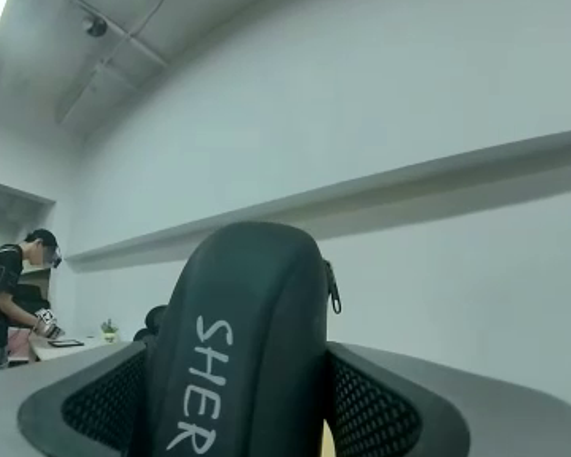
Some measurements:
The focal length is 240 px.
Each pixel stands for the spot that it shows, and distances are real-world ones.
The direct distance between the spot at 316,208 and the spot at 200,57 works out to one hundred forty-eight centimetres.
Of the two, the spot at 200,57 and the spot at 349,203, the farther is the spot at 200,57.
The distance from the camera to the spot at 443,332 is seventy-four centimetres.
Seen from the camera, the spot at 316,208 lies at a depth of one hundred four centimetres.
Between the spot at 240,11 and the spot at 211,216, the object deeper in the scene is the spot at 240,11.
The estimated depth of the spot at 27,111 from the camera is one hundred sixty centimetres.
